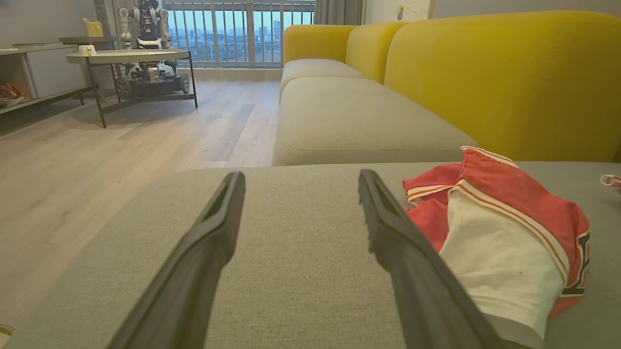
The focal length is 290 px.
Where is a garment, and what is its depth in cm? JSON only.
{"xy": [505, 231], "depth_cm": 25.5}
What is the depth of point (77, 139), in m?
1.745
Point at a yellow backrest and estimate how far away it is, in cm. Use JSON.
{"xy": [529, 77], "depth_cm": 68.8}
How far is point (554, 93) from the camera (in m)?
0.664
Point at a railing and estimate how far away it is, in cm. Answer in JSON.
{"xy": [227, 40], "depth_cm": 400.1}
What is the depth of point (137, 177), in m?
1.321
